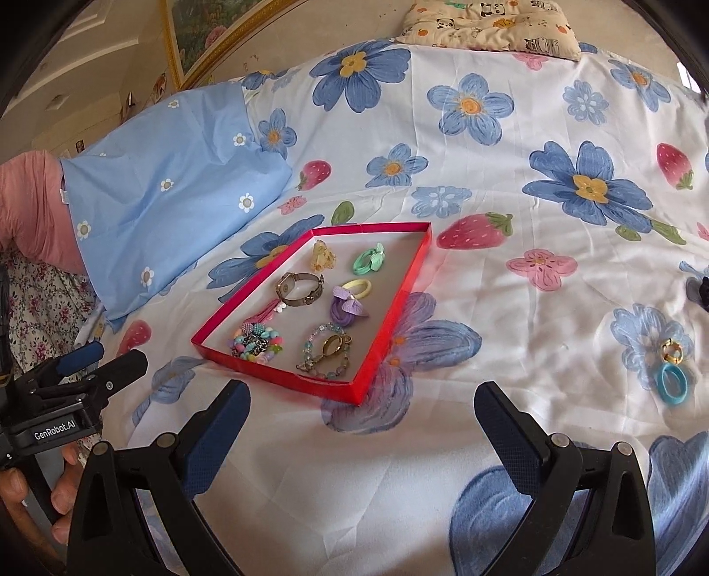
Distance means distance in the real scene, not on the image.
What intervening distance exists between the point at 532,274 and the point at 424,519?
0.26 m

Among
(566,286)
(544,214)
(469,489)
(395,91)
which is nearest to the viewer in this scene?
(469,489)

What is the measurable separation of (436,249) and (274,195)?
537mm

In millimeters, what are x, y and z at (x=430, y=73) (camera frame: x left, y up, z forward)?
(-151, 491, 413)

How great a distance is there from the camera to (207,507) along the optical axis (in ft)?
0.39

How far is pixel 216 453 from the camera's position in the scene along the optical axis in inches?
2.78

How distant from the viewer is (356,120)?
1.799ft

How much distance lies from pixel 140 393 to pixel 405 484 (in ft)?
1.12

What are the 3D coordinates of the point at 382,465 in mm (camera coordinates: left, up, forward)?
(-12, -87, 129)

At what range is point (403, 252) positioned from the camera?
14.40 inches

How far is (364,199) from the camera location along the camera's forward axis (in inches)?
20.83

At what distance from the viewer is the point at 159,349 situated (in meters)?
0.33

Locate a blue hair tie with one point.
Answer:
(674, 383)

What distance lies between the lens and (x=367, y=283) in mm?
319

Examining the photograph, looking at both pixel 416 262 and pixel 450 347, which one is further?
pixel 416 262

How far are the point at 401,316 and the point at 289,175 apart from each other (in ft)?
2.14

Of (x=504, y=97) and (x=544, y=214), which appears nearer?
(x=544, y=214)

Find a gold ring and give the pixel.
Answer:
[672,350]

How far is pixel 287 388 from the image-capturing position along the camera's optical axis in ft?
0.69
